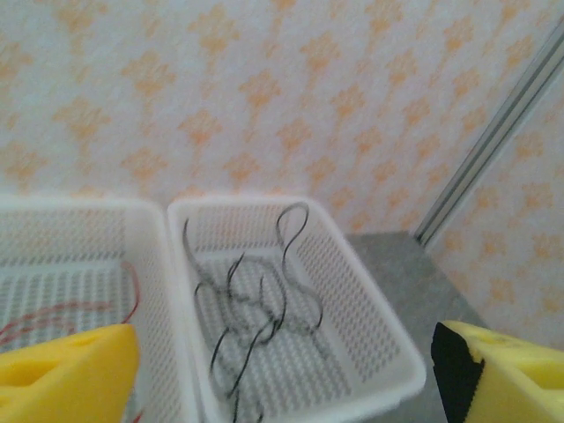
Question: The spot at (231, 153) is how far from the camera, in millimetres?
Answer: It's roughly 515 millimetres from the lens.

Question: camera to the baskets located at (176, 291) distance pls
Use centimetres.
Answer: That's 40 centimetres.

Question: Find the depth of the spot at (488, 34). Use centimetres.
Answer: Estimated at 53 centimetres.

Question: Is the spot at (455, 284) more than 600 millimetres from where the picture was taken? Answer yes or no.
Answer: Yes

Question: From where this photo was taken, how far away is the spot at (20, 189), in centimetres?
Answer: 44 centimetres.

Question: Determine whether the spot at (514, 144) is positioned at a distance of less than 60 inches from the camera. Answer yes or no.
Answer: Yes

